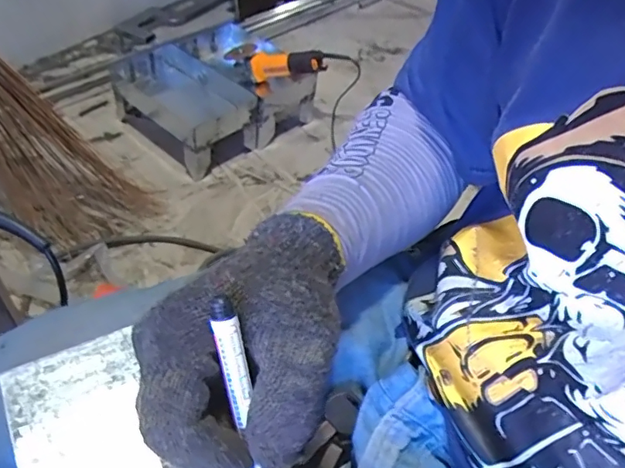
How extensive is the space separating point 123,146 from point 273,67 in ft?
1.552

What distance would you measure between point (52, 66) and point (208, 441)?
5.759 feet

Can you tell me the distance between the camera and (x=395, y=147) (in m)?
0.362

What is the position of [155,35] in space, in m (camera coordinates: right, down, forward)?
(-0.563, -0.710, 1.825)

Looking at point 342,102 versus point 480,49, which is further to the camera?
point 342,102

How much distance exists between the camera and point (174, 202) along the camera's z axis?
126.8cm

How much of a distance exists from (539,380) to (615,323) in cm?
4.3

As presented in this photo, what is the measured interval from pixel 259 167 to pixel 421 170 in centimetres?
106.2

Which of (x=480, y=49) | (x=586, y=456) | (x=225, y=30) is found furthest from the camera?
(x=225, y=30)

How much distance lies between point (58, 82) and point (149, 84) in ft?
1.109

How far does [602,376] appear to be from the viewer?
226mm

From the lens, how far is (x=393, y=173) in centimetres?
34.8

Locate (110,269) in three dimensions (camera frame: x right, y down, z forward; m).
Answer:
(-0.429, 0.076, 1.074)

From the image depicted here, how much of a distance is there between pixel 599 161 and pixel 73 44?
6.142 feet

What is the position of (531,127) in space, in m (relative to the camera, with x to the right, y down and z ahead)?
(0.106, -0.052, 0.262)

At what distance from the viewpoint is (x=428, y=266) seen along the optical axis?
15.73 inches

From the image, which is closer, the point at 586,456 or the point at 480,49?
the point at 586,456

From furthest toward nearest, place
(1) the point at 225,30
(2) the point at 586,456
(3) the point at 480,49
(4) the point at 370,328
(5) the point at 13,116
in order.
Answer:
(1) the point at 225,30 > (5) the point at 13,116 > (4) the point at 370,328 > (3) the point at 480,49 > (2) the point at 586,456

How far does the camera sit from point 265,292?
0.754 ft

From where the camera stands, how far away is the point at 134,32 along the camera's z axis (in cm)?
181.7

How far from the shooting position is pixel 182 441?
20.0cm

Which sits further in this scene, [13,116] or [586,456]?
[13,116]

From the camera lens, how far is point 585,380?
0.229 meters
